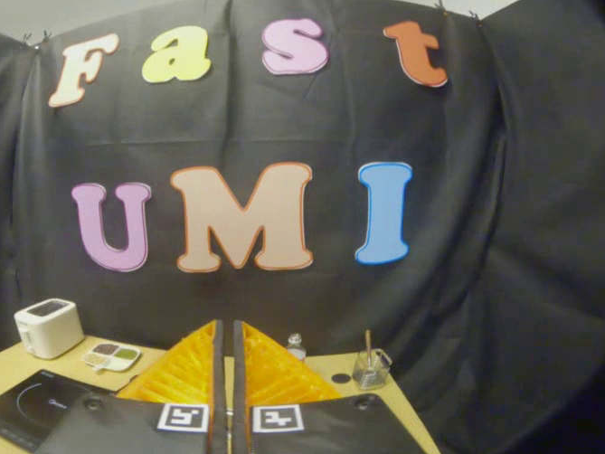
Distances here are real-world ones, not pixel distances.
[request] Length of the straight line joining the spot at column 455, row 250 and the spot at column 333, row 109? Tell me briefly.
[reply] Close to 61.8 cm.
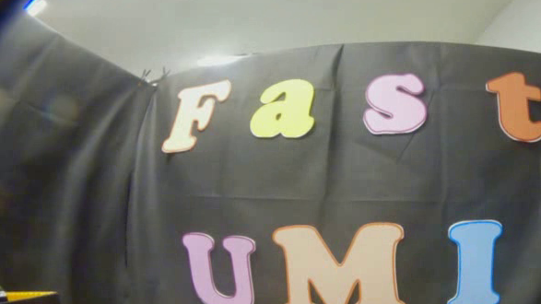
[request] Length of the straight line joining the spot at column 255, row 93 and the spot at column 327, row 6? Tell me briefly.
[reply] Close to 140.9 cm.
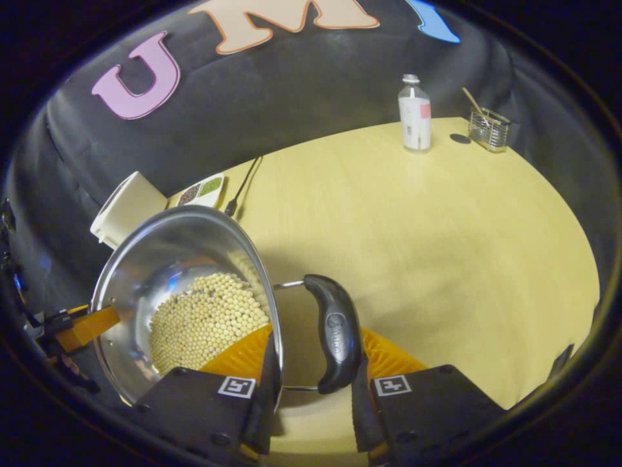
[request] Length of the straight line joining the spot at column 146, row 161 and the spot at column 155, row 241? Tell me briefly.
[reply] Close to 36.6 cm.
